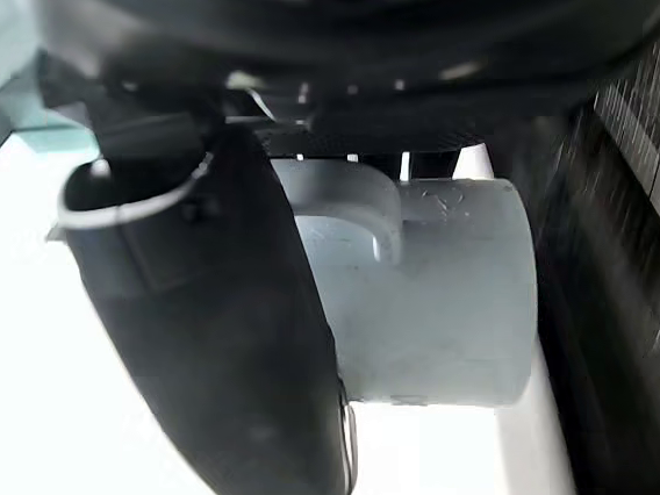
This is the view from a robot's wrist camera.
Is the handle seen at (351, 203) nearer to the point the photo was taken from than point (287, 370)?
no
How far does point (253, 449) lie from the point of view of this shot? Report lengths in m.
about 0.068 m
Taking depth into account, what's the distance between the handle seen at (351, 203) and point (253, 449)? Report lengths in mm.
about 56 mm
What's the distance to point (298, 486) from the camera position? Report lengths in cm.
about 7.3 cm
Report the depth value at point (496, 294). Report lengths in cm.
about 9.7 cm
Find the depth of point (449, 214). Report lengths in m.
about 0.105 m
